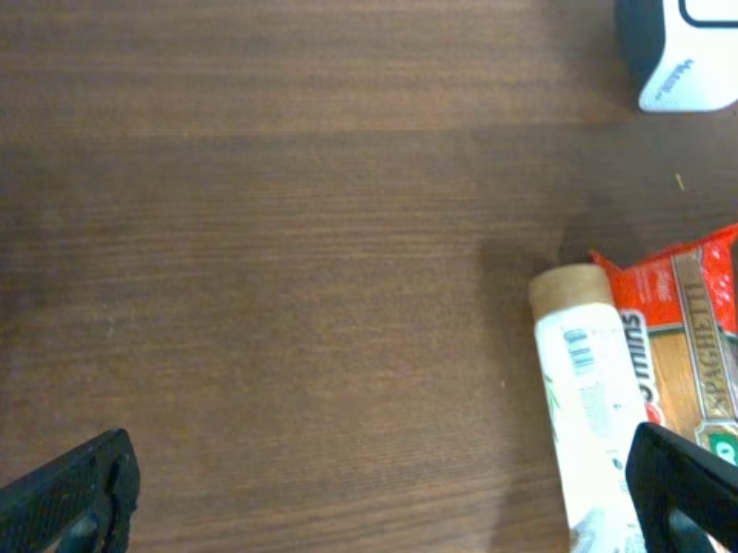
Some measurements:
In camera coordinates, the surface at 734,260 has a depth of 0.35m.
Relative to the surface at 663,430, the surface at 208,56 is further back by 0.30m.
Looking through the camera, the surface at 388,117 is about 0.38m away.
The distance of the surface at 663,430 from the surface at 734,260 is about 0.34m.
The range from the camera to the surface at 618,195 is 0.37m.
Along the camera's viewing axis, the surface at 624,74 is 0.41m out.
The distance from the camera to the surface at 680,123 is 0.39m.
